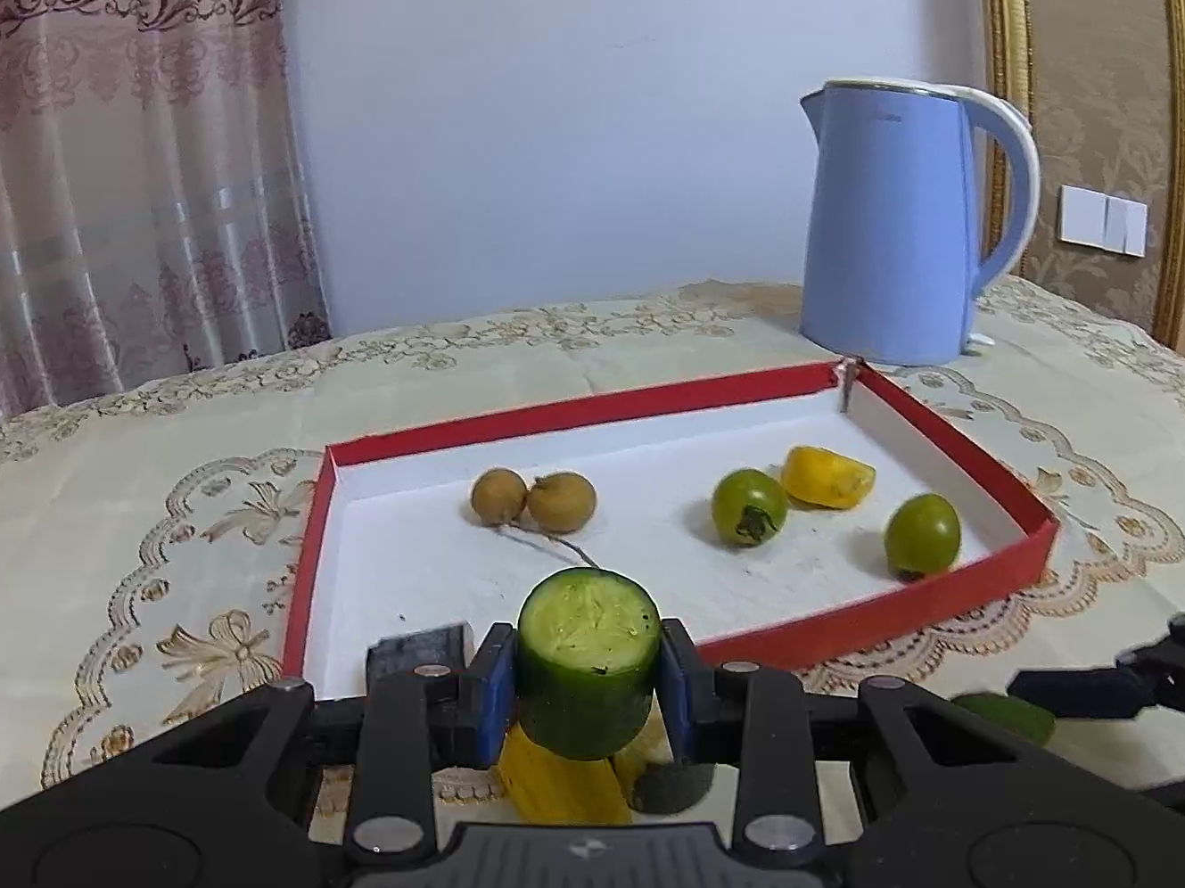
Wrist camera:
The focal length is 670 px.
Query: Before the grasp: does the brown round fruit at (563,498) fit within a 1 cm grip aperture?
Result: No
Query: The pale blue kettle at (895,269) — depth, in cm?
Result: 46.6 cm
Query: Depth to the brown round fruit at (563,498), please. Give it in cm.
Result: 29.7 cm
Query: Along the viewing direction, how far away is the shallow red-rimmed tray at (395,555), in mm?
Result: 304 mm
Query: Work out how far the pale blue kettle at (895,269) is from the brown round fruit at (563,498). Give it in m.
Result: 0.349 m
